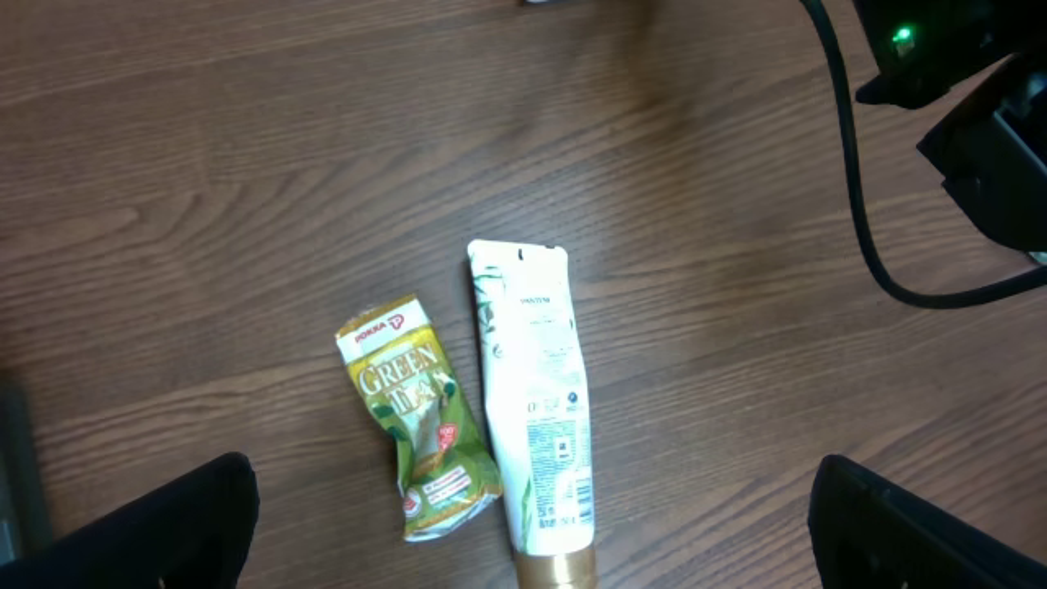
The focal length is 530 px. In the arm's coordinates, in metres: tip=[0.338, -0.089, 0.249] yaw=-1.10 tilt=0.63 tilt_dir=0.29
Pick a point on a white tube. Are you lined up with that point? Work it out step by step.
White tube: at (535, 390)
Spot straight below the gripper: (474, 415)
Error right in the image ≈ 0.036 m
Error up in the image ≈ 0.014 m
Image right, in the arm's axes = (cos(yaw), sin(yaw)) = (cos(-1.10), sin(-1.10)) = (0.454, -0.891)
Image up, in the arm's axes = (-sin(yaw), cos(yaw)) = (0.891, 0.454)
Move = error right × image right + error up × image up = 0.036 × (0.454, -0.891) + 0.014 × (0.891, 0.454) = (0.029, -0.026) m
Target = tip + move = (0.338, -0.089) + (0.029, -0.026) = (0.367, -0.115) m
Length of the move = √(0.029² + (-0.026)²) = 0.039 m
Lined up (within 0.02 m)? 0.039 ≥ 0.02, so no
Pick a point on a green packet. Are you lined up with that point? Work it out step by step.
Green packet: at (449, 481)
Spot straight below the gripper: (474, 415)
Error right in the image ≈ -0.014 m
Error up in the image ≈ -0.033 m
Image right, in the arm's axes = (cos(yaw), sin(yaw)) = (cos(-1.10), sin(-1.10)) = (0.454, -0.891)
Image up, in the arm's axes = (-sin(yaw), cos(yaw)) = (0.891, 0.454)
Move = error right × image right + error up × image up = -0.014 × (0.454, -0.891) + (-0.033) × (0.891, 0.454) = (-0.036, -0.003) m
Target = tip + move = (0.338, -0.089) + (-0.036, -0.003) = (0.302, -0.092) m
Length of the move = √((-0.036)² + (-0.003)²) = 0.036 m
Lined up (within 0.02 m)? 0.036 ≥ 0.02, so no
